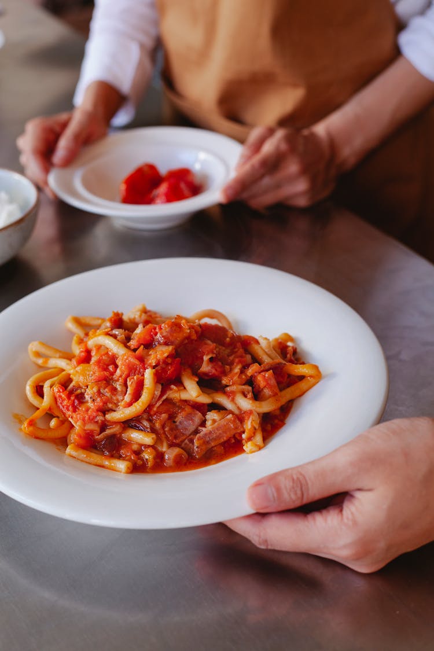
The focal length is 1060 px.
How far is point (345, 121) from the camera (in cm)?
120.3
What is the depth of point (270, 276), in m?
0.961
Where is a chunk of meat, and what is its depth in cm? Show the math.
Position in the image: (216, 434)
Opposite edges: (194, 448), (238, 420)
Span in pixels = √((238 − 194)² + (448 − 420)²) = 52 px
Real span ≈ 4.2 cm
Depth = focal length × real span ÷ span in pixels = 1060 × 4.2 ÷ 52 = 85.6 cm
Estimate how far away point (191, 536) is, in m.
0.827
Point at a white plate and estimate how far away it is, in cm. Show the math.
Position in the image: (136, 151)
Opposite edges: (51, 187), (238, 156)
Span in pixels = √((238 − 51)² + (187 − 156)²) = 190 px
Real span ≈ 21.4 cm
Depth = focal length × real span ÷ span in pixels = 1060 × 21.4 ÷ 190 = 119.4 cm
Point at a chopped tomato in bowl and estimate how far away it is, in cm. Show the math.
Position in the image: (158, 186)
Opposite edges: (119, 188), (199, 183)
Span in pixels = √((199 − 119)² + (188 − 183)²) = 80 px
Real span ≈ 8.7 cm
Depth = focal length × real span ÷ span in pixels = 1060 × 8.7 ÷ 80 = 115.3 cm
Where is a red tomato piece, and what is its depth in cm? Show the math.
Position in the image: (171, 191)
Opposite edges: (151, 194), (196, 192)
Span in pixels = √((196 − 151)² + (194 − 192)²) = 45 px
Real span ≈ 4.8 cm
Depth = focal length × real span ÷ span in pixels = 1060 × 4.8 ÷ 45 = 113.1 cm
